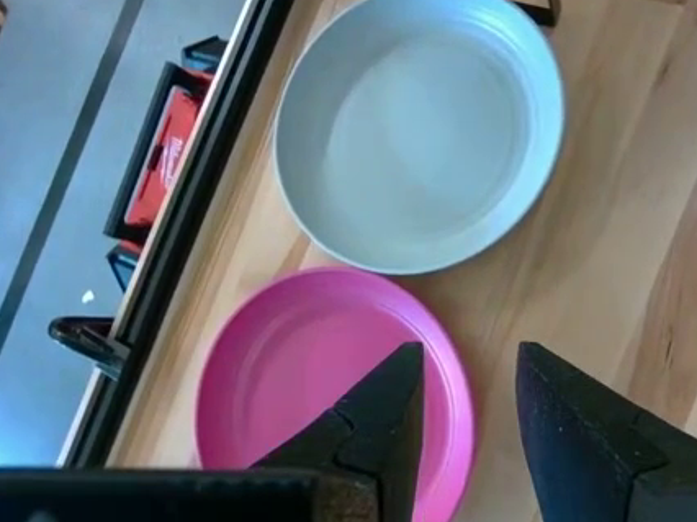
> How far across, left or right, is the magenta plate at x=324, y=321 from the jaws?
Left: 83 mm.
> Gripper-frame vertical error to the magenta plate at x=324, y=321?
Down: 100 mm.
